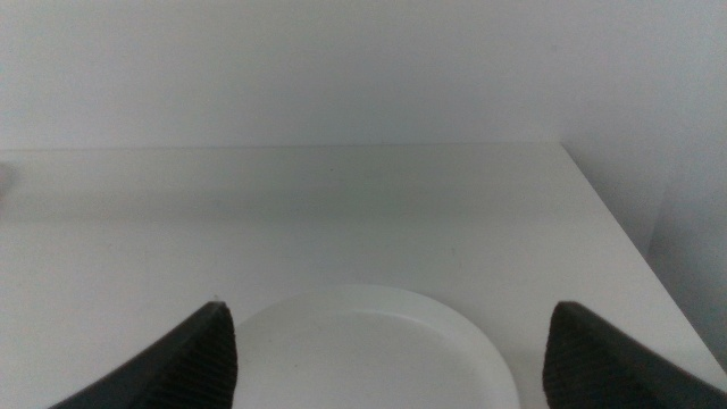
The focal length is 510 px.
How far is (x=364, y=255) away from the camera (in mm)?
433

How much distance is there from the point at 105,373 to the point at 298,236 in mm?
191

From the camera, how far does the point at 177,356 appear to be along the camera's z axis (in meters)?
0.09

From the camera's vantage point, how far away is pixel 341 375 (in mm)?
313

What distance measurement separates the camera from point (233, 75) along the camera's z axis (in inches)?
23.70

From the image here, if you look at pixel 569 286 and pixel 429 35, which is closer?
pixel 569 286

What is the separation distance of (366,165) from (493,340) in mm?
296

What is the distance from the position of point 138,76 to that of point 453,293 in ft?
1.49

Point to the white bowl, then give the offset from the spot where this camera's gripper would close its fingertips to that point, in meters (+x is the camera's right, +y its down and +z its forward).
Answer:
(375,352), offset (0.005, 0.061, 0.209)

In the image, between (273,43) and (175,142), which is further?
(175,142)

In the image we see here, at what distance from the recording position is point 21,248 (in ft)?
1.49

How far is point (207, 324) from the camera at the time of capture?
4.03 inches

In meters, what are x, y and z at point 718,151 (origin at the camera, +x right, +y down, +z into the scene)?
(0.390, -0.060, 0.553)

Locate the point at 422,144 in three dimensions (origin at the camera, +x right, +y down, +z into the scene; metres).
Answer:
(0.082, -0.078, 0.640)

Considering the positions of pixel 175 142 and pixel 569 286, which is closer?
pixel 569 286

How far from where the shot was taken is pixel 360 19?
567mm

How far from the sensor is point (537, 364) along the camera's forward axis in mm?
322

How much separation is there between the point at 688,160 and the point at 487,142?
0.23m
